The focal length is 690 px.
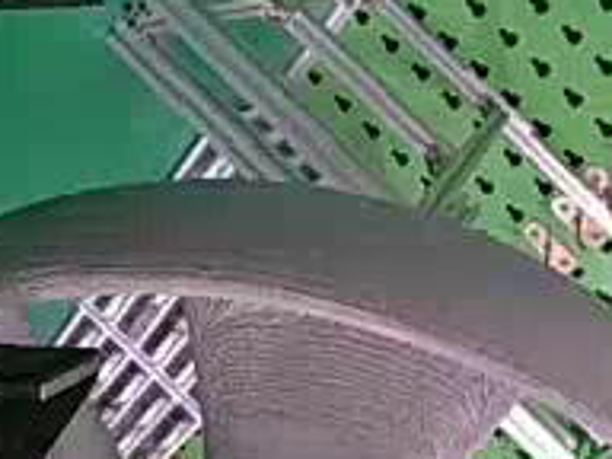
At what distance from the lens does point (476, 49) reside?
0.763 m

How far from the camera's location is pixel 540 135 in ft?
2.485

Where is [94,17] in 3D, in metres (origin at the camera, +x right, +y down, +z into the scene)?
(-0.128, -0.131, 0.433)

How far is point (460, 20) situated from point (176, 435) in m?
0.667

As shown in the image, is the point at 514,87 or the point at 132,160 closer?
the point at 132,160

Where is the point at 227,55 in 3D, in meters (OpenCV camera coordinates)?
(-0.047, -0.108, 0.427)

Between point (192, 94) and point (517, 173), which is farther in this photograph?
point (517, 173)

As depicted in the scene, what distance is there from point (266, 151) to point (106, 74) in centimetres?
14.7

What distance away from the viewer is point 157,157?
744 millimetres

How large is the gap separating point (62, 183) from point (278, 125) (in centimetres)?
25.8

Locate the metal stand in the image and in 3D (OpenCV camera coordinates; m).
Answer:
(256, 74), at (-0.029, -0.095, 0.422)

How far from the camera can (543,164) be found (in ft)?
2.487

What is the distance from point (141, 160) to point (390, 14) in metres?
0.319

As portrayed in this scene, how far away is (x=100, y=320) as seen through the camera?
36.20 inches

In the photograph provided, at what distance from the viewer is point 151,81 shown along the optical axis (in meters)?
0.457

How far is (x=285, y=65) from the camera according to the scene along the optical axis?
0.838m

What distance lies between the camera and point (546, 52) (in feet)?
2.394
